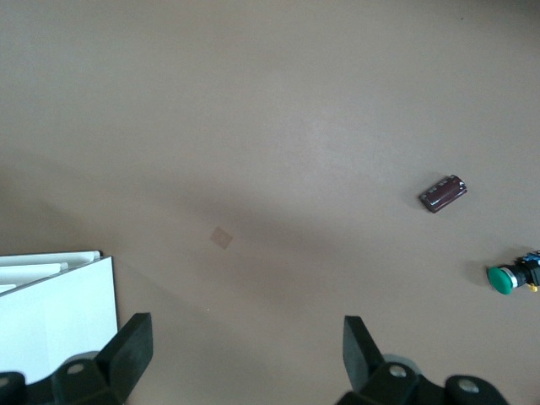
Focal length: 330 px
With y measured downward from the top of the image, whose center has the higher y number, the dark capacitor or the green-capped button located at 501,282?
The green-capped button
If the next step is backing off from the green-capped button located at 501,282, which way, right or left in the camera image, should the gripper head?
Left
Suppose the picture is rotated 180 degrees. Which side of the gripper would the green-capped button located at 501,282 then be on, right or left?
Left
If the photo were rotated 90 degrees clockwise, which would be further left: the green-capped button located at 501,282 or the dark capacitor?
The green-capped button
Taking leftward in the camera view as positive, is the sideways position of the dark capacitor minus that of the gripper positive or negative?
Negative
